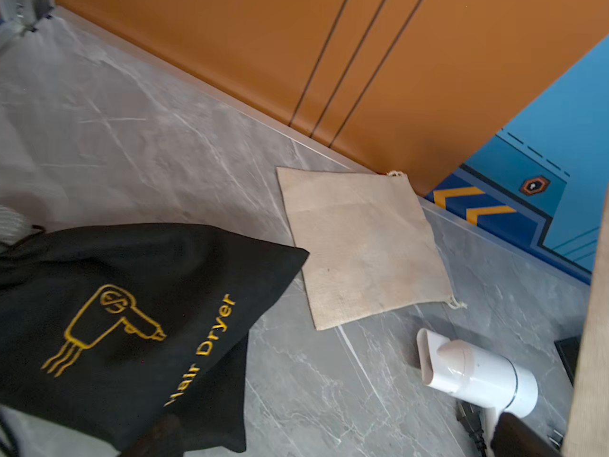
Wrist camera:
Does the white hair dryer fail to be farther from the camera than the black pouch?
No
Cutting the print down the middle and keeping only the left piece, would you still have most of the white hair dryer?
No
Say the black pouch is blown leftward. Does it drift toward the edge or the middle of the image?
The edge
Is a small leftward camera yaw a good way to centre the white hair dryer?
No
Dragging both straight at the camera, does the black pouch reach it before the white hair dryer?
Yes
